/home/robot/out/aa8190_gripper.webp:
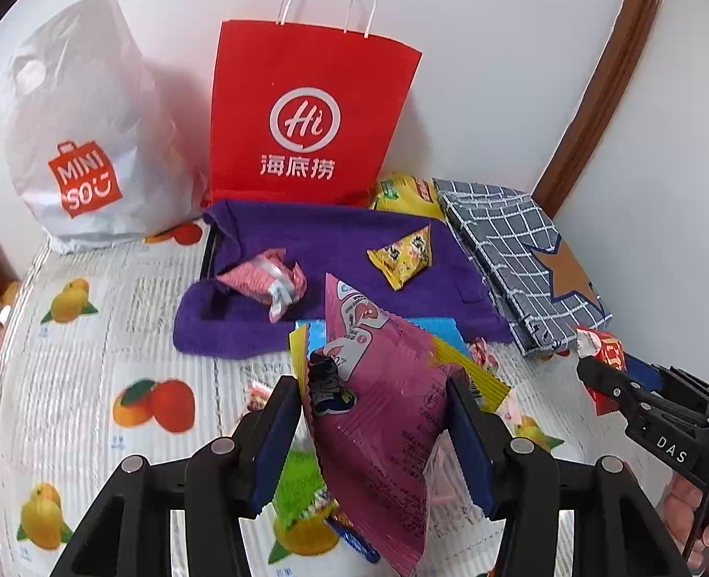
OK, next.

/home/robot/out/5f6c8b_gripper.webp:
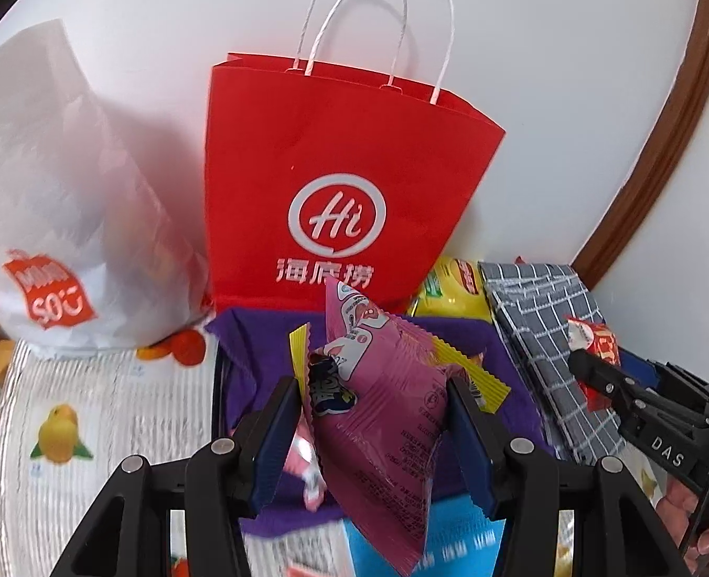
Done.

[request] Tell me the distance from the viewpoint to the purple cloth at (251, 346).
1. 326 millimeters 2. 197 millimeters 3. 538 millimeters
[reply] 1.
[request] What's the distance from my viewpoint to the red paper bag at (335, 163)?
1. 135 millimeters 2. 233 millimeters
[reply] 2.
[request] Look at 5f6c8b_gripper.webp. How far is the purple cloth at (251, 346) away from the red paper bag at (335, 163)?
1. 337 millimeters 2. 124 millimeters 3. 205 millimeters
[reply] 3.
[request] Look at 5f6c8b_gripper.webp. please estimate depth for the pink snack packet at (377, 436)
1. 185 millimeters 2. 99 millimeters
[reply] 2.
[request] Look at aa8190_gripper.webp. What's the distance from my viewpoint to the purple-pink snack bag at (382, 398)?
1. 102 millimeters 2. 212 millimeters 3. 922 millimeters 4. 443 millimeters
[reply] 1.
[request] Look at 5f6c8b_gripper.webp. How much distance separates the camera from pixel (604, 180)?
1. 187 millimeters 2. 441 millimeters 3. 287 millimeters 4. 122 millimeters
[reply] 2.
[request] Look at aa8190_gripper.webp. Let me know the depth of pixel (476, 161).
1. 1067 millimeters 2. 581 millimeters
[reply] 2.
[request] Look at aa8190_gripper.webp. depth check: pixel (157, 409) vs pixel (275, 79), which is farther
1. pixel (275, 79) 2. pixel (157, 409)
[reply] 1.
